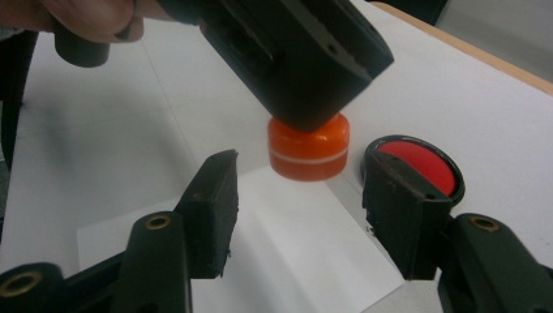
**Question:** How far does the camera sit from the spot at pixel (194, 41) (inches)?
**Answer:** 12.8 inches

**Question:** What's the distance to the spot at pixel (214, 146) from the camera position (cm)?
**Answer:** 21.1 centimetres

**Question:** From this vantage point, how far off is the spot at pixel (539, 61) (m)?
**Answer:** 1.231 metres

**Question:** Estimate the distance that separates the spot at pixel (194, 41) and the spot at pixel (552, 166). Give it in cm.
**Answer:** 36.1 centimetres

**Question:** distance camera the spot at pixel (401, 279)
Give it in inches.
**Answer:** 6.0 inches

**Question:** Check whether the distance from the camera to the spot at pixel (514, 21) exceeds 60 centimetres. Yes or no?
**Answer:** Yes

